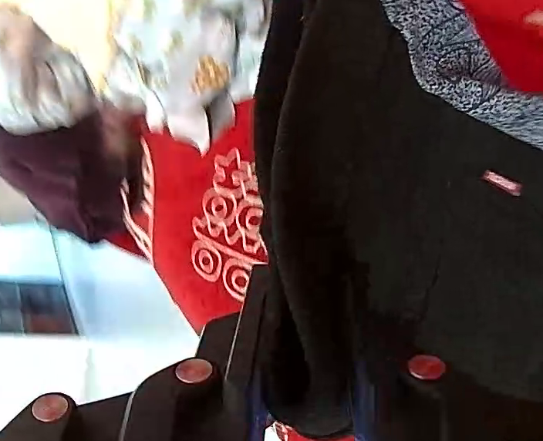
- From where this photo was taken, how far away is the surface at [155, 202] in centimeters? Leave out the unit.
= 78.3
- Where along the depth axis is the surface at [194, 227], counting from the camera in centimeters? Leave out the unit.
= 66.2
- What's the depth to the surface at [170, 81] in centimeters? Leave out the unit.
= 58.1
